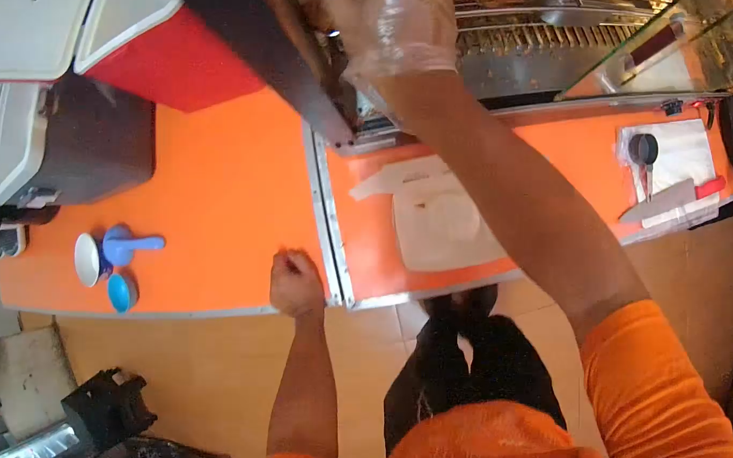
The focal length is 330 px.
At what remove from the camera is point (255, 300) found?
2.079 ft

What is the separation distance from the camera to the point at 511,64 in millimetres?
401

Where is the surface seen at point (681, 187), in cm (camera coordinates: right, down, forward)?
(67.0, -7.0, 45.9)

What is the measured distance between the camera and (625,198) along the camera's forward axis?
500mm

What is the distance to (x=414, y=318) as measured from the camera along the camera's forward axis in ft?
4.703

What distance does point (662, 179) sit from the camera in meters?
0.466

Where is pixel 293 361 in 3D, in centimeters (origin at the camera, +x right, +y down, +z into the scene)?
(-11.1, 19.6, 45.4)

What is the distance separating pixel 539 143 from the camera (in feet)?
1.820

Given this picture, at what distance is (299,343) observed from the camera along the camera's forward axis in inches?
18.79

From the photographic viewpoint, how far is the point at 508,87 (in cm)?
39.5

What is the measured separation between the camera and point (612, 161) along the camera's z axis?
19.92 inches
